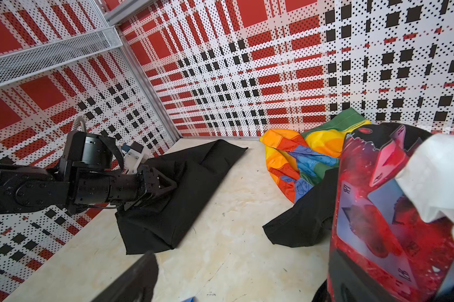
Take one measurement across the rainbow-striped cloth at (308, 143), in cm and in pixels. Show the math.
True size ≈ 27.3 cm
Edge pixels: (270, 175), (351, 108)
Size in pixels = √((351 - 270)² + (175 - 108)²) = 105 px
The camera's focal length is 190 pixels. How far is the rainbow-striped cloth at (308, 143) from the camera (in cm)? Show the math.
Depth = focal length × true size / size in pixels = 190 × 27.3 / 105 = 49.4 cm
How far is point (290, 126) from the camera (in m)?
0.618
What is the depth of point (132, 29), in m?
0.636
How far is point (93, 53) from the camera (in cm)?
54.8
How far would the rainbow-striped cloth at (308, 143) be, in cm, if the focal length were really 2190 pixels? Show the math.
Depth = focal length × true size / size in pixels = 2190 × 27.3 / 105 = 569.4 cm
